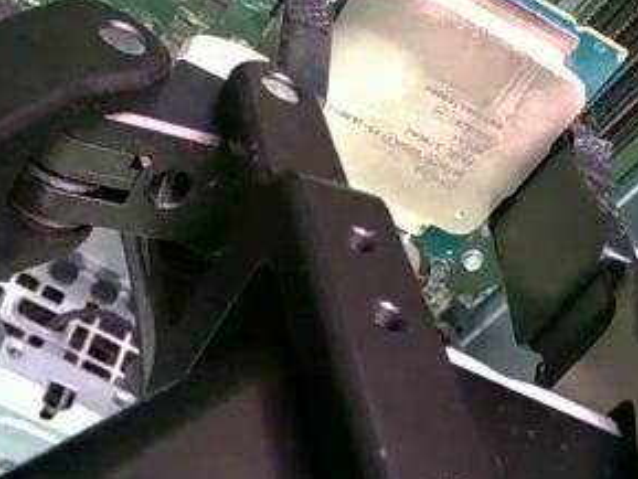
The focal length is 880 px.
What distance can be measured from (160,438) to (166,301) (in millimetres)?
42

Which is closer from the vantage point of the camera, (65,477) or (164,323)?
(65,477)

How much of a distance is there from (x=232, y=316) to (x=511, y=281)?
6.8cm

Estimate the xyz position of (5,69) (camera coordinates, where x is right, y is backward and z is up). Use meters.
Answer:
(-0.032, -0.089, 0.017)

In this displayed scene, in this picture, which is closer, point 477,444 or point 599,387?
point 477,444

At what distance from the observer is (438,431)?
0.070 meters

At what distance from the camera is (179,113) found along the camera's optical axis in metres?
0.106

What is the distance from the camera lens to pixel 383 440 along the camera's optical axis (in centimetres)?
6.6

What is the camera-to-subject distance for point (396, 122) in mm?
145

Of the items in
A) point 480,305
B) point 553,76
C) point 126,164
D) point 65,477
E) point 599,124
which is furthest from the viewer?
point 480,305

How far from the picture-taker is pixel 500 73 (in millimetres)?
137

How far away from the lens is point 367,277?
82mm

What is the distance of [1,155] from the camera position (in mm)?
85

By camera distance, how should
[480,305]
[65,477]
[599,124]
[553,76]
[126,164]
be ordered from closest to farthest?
[65,477]
[126,164]
[553,76]
[599,124]
[480,305]

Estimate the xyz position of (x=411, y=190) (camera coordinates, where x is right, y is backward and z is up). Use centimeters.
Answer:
(1.6, -15.4, 0.9)

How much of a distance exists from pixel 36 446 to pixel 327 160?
182 millimetres

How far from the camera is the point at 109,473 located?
0.205 feet

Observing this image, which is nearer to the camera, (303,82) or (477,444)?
(477,444)

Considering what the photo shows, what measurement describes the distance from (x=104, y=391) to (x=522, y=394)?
17.8 cm

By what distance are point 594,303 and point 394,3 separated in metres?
0.054

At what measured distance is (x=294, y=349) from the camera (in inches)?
3.09

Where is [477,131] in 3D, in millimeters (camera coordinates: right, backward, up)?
(27, -145, 18)
